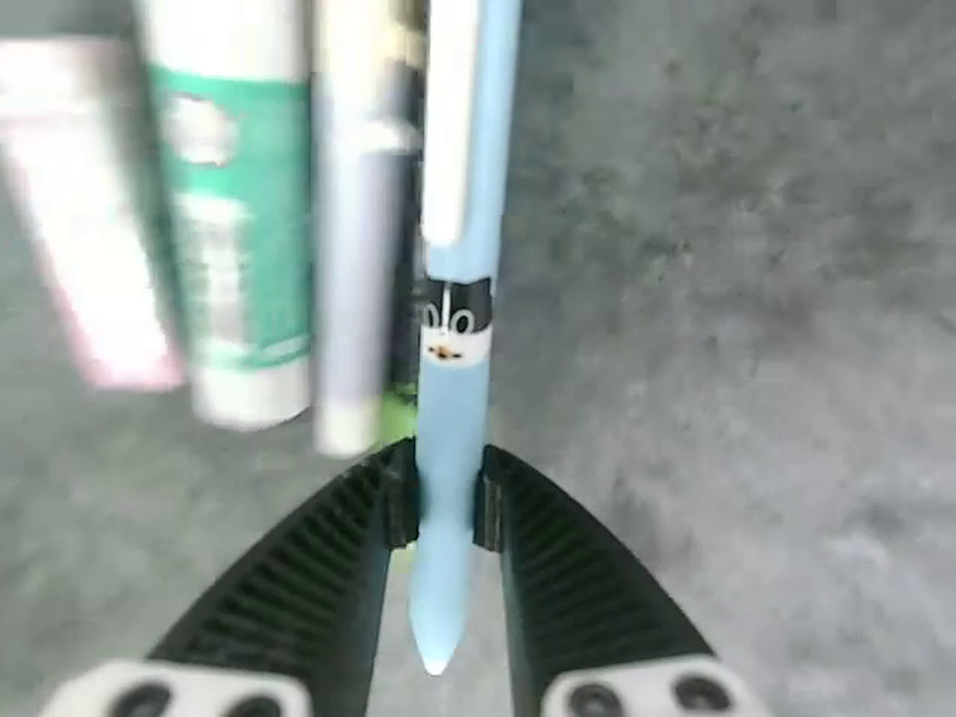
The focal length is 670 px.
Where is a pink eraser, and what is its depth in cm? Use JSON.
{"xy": [82, 209], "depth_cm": 11.4}
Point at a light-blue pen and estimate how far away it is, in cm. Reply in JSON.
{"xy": [451, 360], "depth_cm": 11.5}
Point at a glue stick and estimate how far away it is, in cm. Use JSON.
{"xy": [232, 209], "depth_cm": 11.2}
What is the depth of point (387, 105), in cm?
10.9
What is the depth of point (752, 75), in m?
0.109
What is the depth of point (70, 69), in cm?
10.3
